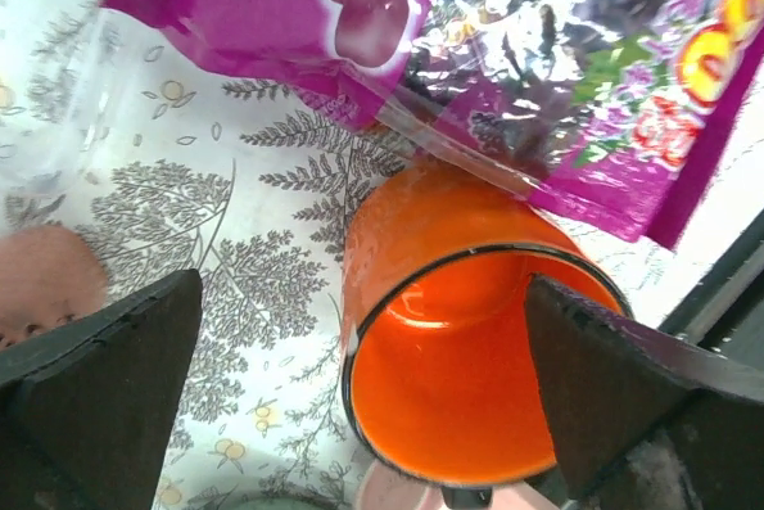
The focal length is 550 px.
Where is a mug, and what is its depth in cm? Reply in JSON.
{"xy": [450, 244], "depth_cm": 14.7}
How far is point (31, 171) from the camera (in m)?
0.214
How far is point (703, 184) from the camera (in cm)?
16.7
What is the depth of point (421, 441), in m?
0.181
